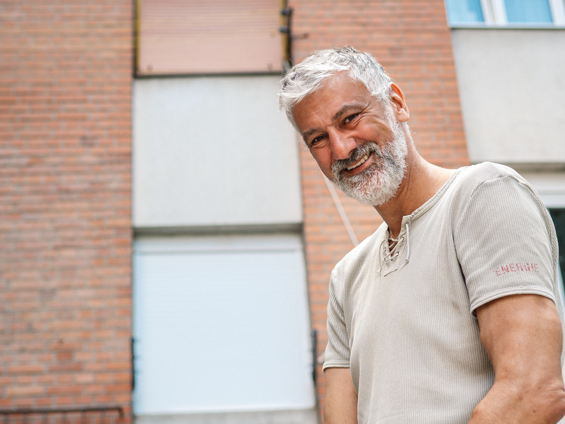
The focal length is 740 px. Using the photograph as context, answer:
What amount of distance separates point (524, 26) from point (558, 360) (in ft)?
22.5

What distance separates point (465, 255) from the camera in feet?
5.00

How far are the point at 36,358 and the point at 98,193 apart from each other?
1.53 meters

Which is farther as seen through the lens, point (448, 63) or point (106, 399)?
point (448, 63)

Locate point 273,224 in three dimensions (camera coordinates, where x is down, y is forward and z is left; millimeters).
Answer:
(110, 6790, 82)

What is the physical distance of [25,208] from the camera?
21.5 ft

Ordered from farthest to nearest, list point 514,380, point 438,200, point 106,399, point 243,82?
point 243,82, point 106,399, point 438,200, point 514,380

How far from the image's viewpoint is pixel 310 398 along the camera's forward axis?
6.40 metres

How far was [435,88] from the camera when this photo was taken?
7.17m

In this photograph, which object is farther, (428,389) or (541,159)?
(541,159)

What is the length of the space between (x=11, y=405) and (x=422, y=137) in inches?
169

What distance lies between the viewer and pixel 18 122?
6.81 m

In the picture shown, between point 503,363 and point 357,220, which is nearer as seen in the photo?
point 503,363

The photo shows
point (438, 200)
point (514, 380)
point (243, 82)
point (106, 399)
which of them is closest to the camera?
point (514, 380)

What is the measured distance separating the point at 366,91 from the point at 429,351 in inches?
26.3

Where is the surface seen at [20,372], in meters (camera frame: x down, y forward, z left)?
(1.32, 6.09, 2.16)

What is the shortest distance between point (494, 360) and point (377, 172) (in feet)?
1.86

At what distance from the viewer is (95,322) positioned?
6284mm

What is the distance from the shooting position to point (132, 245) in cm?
662

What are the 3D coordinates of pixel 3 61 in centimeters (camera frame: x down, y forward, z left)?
(-145, 697, 268)

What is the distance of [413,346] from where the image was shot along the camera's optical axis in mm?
1567

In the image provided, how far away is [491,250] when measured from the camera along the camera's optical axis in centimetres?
147

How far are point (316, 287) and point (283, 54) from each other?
244 cm
